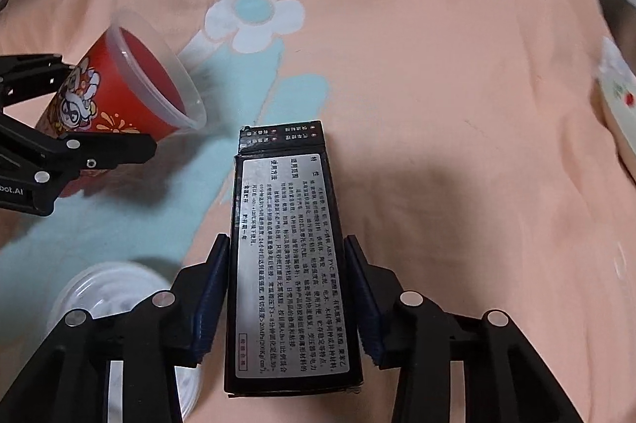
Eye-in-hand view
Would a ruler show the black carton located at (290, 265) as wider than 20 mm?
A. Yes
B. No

A

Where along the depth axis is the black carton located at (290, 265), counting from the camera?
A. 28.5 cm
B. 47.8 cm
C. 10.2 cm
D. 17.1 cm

C

